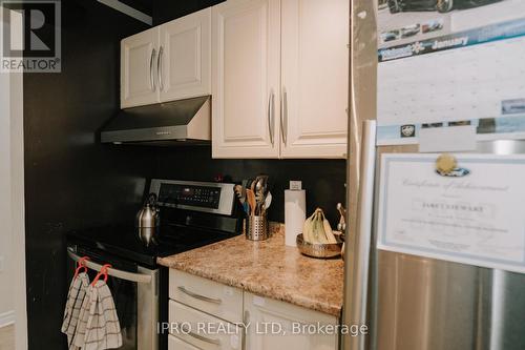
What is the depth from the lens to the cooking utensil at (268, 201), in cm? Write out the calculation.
Opposite edges: (269, 191), (265, 210)
Real size parallel to the image plane ≈ 11.1 cm
Apparent size = √((269 − 265)² + (210 − 191)²) = 19 px
Focal length ≈ 290 px
Depth = focal length × real size ÷ apparent size = 290 × 11.1 ÷ 19 = 169.4 cm
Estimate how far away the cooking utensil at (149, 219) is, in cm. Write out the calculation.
Opposite edges: (148, 193), (148, 246)
Real size parallel to the image plane ≈ 31.5 cm
Apparent size = 246 − 193 = 53 px
Depth = focal length × real size ÷ apparent size = 290 × 31.5 ÷ 53 = 172.4 cm
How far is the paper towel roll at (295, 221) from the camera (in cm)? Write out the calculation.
Opposite edges: (295, 190), (295, 246)
Real size parallel to the image plane ≈ 28.8 cm
Apparent size = 246 − 190 = 56 px
Depth = focal length × real size ÷ apparent size = 290 × 28.8 ÷ 56 = 149.1 cm
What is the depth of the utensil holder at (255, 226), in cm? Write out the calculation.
Opposite edges: (263, 212), (263, 240)
Real size parallel to the image plane ≈ 15.1 cm
Apparent size = 240 − 212 = 28 px
Depth = focal length × real size ÷ apparent size = 290 × 15.1 ÷ 28 = 156.4 cm
